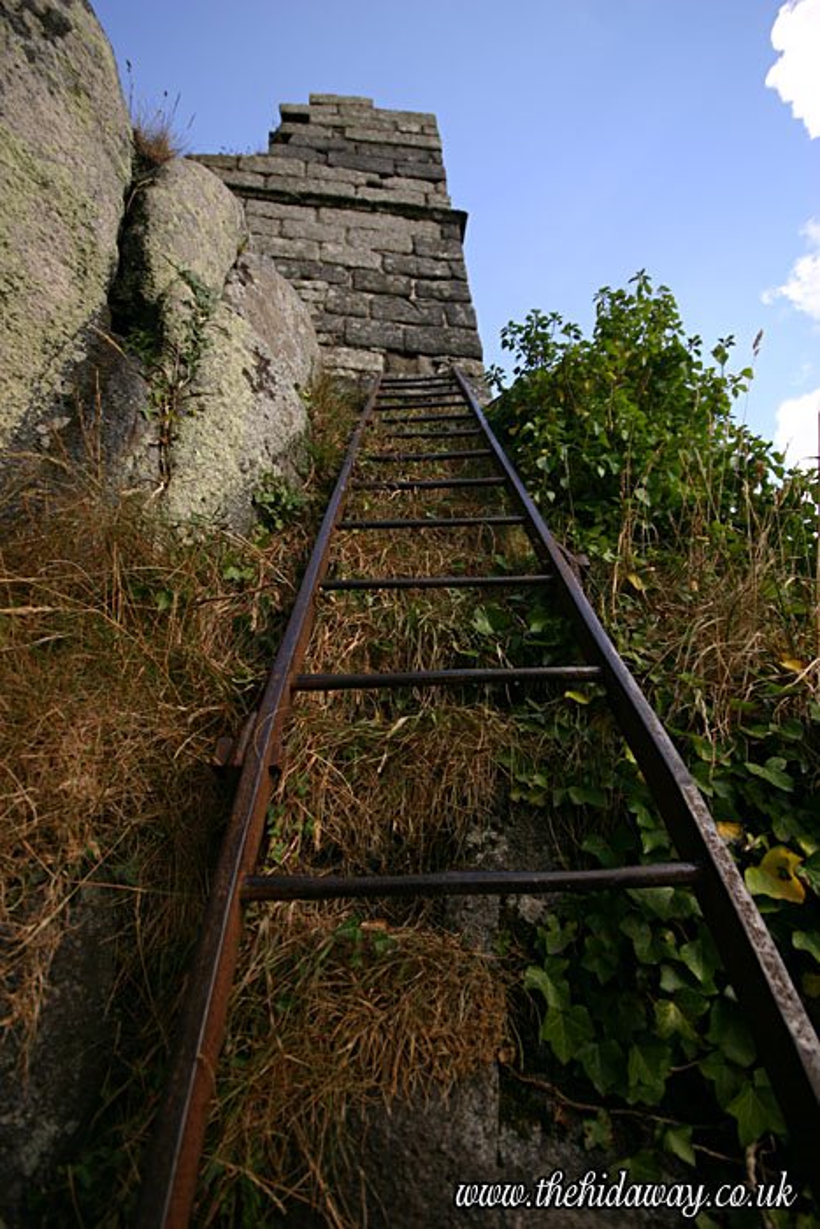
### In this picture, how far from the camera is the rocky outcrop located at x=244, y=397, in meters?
4.90m.

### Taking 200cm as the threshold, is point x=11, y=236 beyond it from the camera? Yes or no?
Yes.

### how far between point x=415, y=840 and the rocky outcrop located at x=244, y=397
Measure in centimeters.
330cm.

